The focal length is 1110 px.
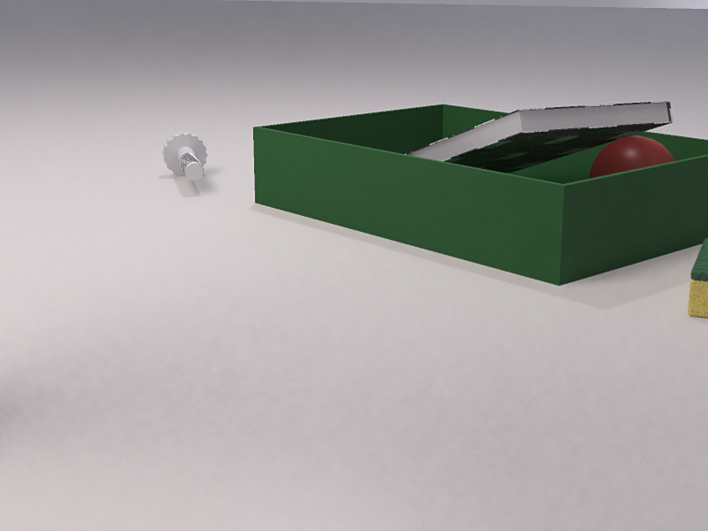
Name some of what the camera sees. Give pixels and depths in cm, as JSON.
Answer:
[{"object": "bolt", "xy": [185, 155], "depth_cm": 117.1}, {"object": "book", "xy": [544, 134], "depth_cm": 89.1}]

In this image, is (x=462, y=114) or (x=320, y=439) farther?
(x=462, y=114)

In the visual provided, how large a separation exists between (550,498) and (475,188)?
40.2 centimetres

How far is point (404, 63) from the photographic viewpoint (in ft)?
8.23

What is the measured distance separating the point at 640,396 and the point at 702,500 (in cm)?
12.1

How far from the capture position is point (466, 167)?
86.9 cm

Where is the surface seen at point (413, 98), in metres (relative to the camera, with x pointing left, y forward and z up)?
(-0.101, 1.890, 0.283)

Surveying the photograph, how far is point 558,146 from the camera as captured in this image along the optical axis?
3.216 ft

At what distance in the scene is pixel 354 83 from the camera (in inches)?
83.21

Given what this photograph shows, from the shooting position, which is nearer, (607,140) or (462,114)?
(607,140)

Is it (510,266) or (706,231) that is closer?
(510,266)

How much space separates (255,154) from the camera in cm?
108.1

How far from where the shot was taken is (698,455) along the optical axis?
541mm

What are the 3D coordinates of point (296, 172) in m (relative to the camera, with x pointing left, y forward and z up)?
(0.053, 1.035, 0.087)

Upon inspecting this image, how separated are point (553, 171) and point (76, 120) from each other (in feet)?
2.65

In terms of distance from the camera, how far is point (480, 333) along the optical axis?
0.72m

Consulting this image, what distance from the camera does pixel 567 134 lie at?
90.7 cm

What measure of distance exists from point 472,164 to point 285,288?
0.907 ft
